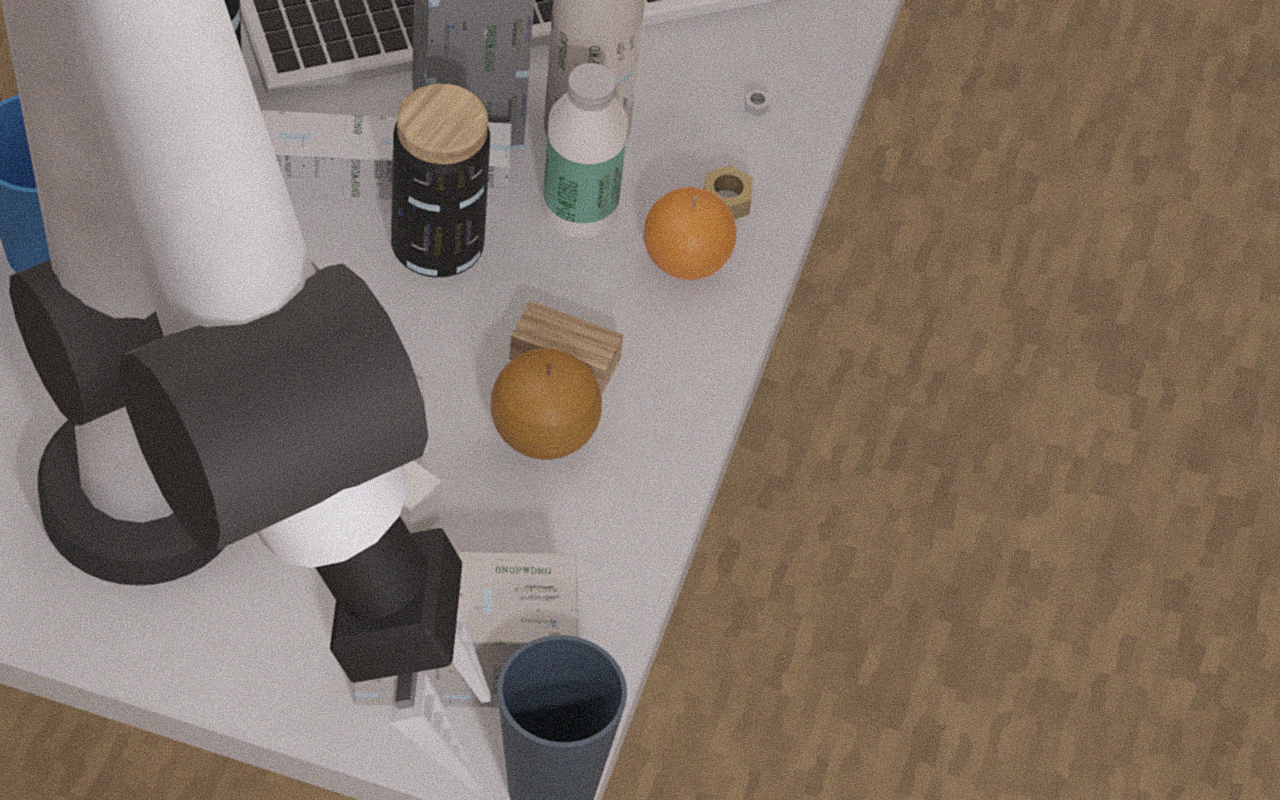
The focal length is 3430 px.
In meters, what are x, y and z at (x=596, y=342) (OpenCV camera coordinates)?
(-0.028, -0.037, 2.212)

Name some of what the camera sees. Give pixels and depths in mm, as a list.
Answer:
- bottle (585, 154): 2225 mm
- nut (757, 97): 2374 mm

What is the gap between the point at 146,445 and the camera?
5.052 ft

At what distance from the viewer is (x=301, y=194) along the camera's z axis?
7.538 feet

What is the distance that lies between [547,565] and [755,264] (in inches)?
13.15

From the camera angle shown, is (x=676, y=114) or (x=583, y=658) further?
(x=676, y=114)

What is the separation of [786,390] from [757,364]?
0.958 metres

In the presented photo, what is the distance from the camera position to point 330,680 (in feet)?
6.830

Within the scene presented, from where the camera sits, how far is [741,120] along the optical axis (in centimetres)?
236.5

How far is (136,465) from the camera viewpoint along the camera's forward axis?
6.715 feet

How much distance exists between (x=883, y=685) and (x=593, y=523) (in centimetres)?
90.9

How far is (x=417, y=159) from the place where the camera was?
2.173 m

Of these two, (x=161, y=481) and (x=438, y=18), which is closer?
(x=161, y=481)

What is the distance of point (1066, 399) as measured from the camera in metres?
3.218

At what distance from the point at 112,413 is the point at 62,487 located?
121 millimetres

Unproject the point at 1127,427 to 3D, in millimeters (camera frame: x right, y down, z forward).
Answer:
(455, 26, 3204)

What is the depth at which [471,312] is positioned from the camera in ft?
7.389
